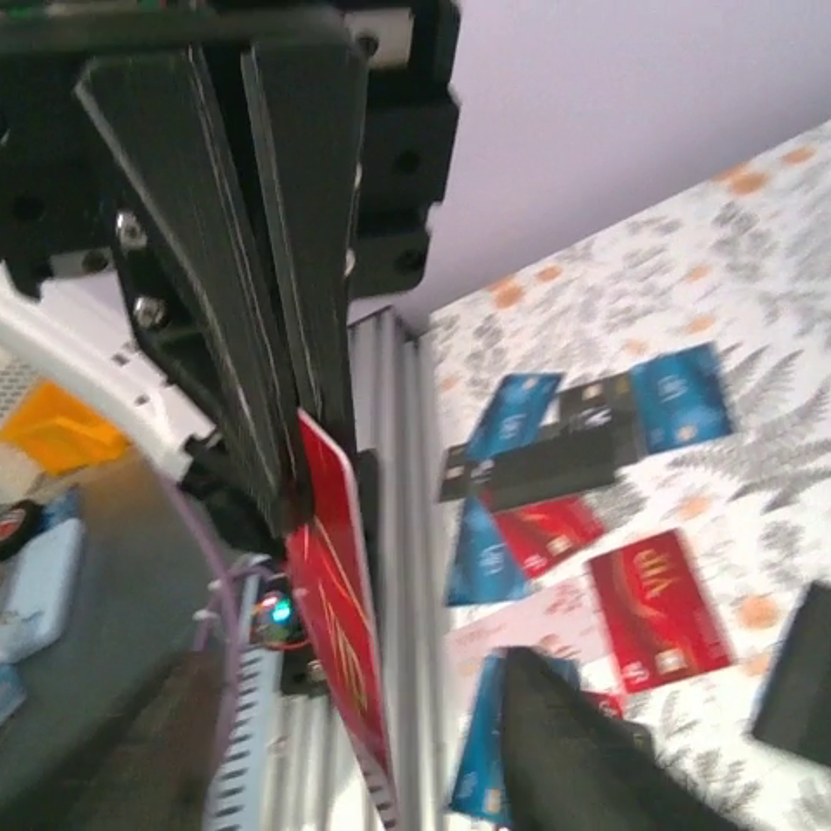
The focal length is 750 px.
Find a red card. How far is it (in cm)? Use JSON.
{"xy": [665, 632], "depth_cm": 37.0}
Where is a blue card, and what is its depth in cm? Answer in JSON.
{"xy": [674, 381], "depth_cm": 48.2}
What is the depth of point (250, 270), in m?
0.111
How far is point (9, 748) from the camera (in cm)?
58.9
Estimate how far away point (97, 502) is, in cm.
80.1
